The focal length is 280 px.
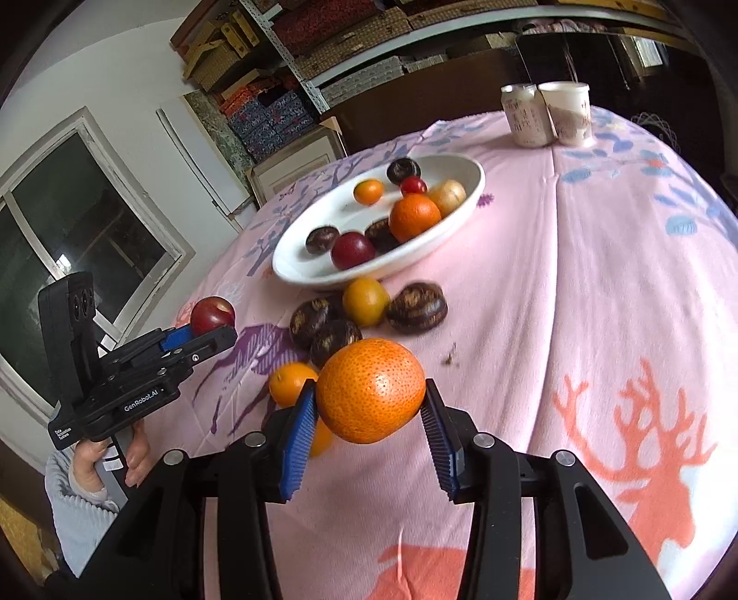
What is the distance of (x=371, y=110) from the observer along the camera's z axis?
3.300ft

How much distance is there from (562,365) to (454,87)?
116.4 centimetres

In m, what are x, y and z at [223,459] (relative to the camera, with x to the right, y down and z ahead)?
(-0.040, 0.039, 0.063)

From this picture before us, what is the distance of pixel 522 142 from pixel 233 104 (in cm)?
165.9

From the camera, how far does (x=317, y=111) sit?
113.8 cm

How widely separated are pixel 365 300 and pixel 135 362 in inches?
8.07

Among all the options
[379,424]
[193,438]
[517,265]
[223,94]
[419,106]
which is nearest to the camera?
[379,424]

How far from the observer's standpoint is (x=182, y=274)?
1.19 meters

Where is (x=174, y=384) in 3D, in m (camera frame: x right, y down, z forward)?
(-0.121, 0.043, 0.141)

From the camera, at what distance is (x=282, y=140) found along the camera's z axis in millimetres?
1317

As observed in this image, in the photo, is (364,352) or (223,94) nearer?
(364,352)

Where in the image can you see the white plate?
[296,272]

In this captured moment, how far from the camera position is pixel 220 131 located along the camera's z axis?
1.25 m

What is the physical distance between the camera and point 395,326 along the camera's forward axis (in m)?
0.20

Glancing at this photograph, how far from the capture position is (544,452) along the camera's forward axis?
10.8 centimetres

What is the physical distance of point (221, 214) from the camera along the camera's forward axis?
136.0cm

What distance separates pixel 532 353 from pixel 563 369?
2.2cm

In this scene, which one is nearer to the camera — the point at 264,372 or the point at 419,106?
the point at 264,372
